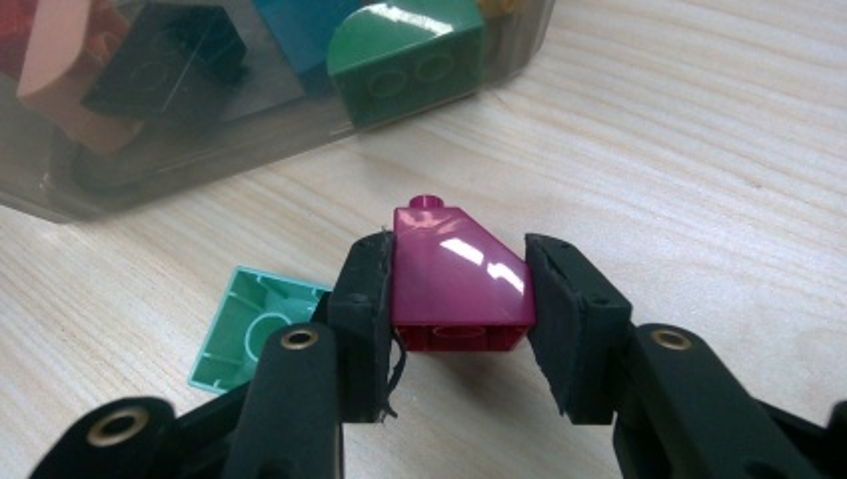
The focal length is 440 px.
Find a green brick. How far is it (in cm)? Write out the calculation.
Pixel: (404, 58)
Opposite edges: (330, 76), (482, 33)
Apparent size = √((482 − 330)² + (76 − 33)²) = 158 px
Real size ≈ 4.7 cm
Distance from the camera = focal length × real size ÷ apparent size = 440 × 4.7 ÷ 158 = 13.1 cm
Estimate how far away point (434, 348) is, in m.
0.097
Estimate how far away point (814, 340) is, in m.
0.114
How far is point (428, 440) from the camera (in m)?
0.115
